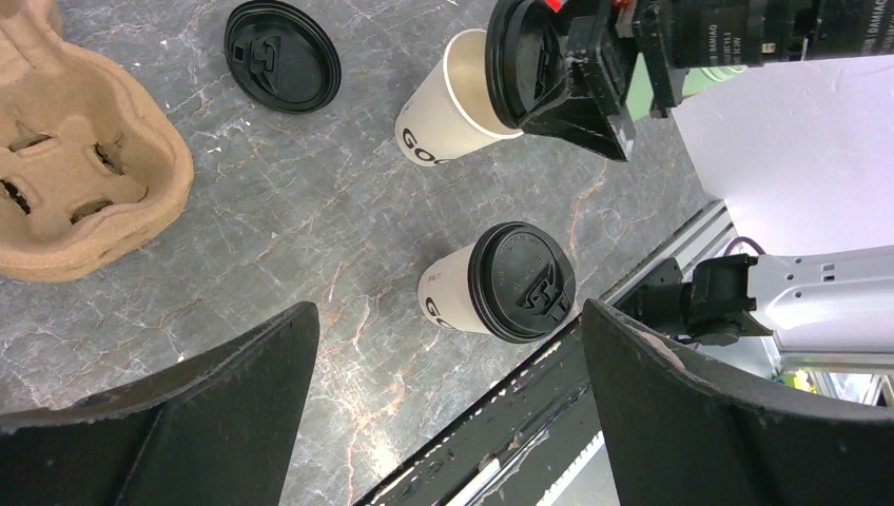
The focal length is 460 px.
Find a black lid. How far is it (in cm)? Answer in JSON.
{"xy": [523, 287], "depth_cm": 32.7}
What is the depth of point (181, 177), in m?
0.25
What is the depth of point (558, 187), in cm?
53.8
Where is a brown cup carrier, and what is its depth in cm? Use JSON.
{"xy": [94, 152], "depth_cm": 26.2}
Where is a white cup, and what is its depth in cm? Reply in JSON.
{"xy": [448, 123], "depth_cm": 35.1}
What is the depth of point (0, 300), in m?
0.26
